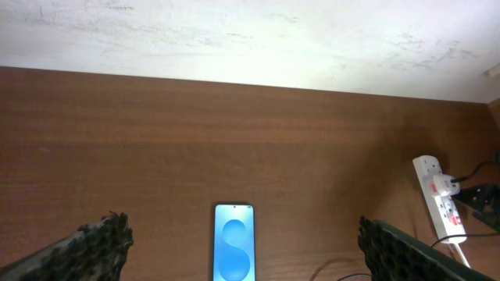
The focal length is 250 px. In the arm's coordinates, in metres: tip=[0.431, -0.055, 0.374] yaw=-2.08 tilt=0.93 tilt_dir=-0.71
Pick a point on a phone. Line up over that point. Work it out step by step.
Phone: at (233, 227)
Spot straight below the gripper: (188, 254)
Error right in the picture ≈ 0.074 m
Error up in the picture ≈ 0.046 m
Picture right, in the arm's axes = (cos(yaw), sin(yaw)) = (cos(-2.08), sin(-2.08)) = (-0.487, -0.873)
Picture up, in the arm's axes = (-sin(yaw), cos(yaw)) = (0.873, -0.487)
Move = error right × picture right + error up × picture up = 0.074 × (-0.487, -0.873) + 0.046 × (0.873, -0.487) = (0.004, -0.087) m
New position = tip + move = (0.431, -0.055) + (0.004, -0.087) = (0.435, -0.142) m
Length of the move = √(0.004² + (-0.087)²) = 0.087 m
Lined up before moving (within 0.02 m)? 0.087 ≥ 0.02, so no
